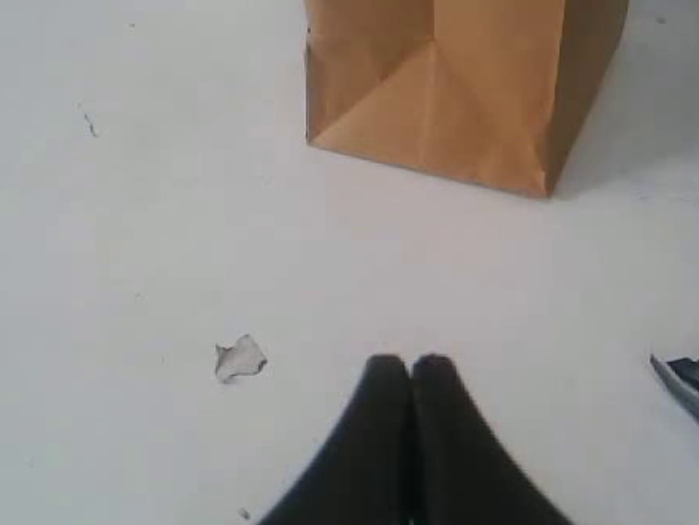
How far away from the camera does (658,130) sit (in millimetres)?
421

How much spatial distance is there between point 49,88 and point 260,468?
302 millimetres

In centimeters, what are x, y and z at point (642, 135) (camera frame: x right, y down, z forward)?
(16.1, -7.0, 41.8)

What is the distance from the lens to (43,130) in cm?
44.9

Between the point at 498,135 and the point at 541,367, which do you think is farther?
the point at 498,135

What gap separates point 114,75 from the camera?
1.608ft

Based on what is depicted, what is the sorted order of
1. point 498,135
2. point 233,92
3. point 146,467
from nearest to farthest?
point 146,467
point 498,135
point 233,92

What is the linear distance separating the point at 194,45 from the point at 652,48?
0.977 ft

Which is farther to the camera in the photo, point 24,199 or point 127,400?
point 24,199

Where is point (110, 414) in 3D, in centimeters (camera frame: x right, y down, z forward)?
(-9.0, 5.7, 31.0)

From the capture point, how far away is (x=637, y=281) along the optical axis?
343 millimetres

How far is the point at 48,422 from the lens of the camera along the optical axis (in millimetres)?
309

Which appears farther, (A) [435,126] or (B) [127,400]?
(A) [435,126]

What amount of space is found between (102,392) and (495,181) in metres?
0.207

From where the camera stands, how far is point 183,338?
1.097 feet

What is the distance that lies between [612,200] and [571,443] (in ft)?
0.471

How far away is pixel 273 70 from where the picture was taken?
488 millimetres

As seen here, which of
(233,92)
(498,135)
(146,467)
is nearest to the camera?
(146,467)

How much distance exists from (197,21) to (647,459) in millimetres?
409

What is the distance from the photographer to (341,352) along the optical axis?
324 millimetres

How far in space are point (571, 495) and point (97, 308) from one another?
20.9 cm

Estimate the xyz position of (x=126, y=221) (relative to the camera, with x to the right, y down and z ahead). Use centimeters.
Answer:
(-10.9, -2.1, 39.0)

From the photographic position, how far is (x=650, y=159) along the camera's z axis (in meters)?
0.403
